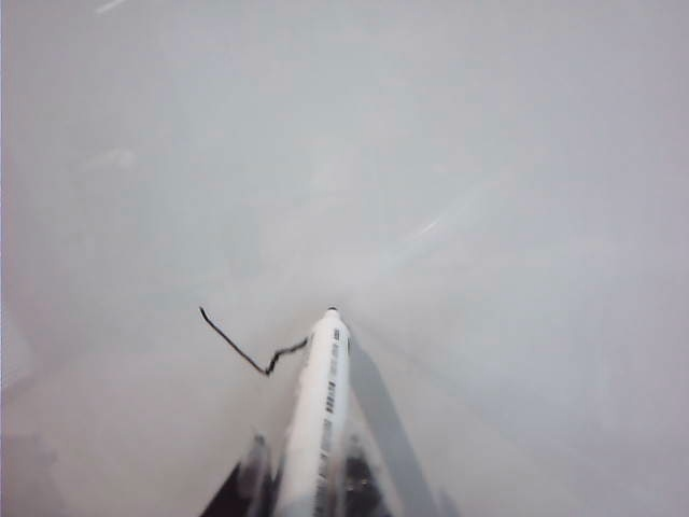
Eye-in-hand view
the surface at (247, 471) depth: 0.09 m.
